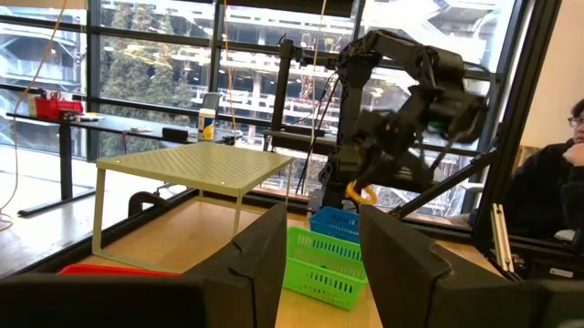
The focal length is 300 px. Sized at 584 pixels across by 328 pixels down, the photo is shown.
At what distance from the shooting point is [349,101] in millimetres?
702

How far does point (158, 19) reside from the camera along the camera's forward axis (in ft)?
10.29

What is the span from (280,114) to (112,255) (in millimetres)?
956

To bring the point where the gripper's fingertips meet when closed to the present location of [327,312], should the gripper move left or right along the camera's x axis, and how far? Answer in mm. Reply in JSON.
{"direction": "right", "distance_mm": 34}

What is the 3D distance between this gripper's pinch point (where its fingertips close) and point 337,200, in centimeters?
63.4

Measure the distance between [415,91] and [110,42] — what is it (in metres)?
3.75

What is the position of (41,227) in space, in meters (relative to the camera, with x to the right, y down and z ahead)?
(-1.777, 0.424, 2.051)

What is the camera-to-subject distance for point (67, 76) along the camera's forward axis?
10.964ft

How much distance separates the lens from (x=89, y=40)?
10.705 feet

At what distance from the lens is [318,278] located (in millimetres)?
417

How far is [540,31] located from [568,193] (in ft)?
1.47

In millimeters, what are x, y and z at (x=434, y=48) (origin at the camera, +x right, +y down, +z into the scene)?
(232, -196, 485)

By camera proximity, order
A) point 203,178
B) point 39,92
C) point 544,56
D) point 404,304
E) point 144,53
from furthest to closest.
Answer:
point 144,53
point 39,92
point 544,56
point 203,178
point 404,304

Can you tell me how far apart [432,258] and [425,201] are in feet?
2.28

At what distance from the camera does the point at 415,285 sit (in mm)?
65

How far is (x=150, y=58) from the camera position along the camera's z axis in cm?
320.1

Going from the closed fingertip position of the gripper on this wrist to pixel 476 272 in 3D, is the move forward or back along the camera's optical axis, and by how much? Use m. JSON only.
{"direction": "back", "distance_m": 0.050}

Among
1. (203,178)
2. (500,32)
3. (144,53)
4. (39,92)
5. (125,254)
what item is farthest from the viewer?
(144,53)

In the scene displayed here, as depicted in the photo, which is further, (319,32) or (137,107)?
(137,107)

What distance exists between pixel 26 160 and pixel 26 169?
18.5 cm

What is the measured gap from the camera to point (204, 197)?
77.5 centimetres

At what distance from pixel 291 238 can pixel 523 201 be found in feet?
2.59

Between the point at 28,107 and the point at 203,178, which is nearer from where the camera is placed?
the point at 203,178

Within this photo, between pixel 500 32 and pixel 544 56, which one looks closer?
pixel 544 56

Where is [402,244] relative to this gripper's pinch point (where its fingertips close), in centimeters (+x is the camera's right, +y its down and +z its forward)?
(1.7, 0.0, -3.6)

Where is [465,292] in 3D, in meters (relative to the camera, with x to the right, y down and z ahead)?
(0.029, 0.021, 0.050)

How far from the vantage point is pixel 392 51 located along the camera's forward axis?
0.58m
